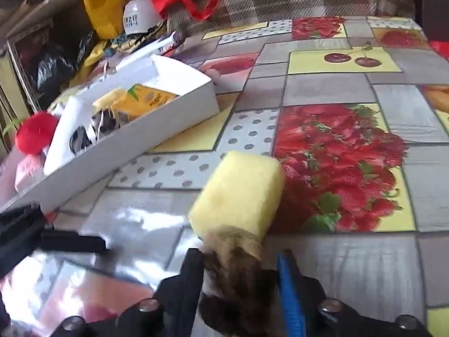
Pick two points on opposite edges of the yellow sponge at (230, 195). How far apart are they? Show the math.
True size ≈ 4.8 cm
Endpoints: (202, 190), (278, 205)
Size in pixels = sqrt((278 - 202)^2 + (205 - 190)^2) = 77 px
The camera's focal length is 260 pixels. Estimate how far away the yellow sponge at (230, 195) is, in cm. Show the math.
Depth = focal length * true size / size in pixels = 260 * 4.8 / 77 = 16.2 cm
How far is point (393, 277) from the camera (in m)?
0.123
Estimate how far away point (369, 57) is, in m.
0.323
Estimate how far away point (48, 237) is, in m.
0.153
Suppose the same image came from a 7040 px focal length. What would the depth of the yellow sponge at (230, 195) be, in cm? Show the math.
Depth = focal length * true size / size in pixels = 7040 * 4.8 / 77 = 438.9 cm
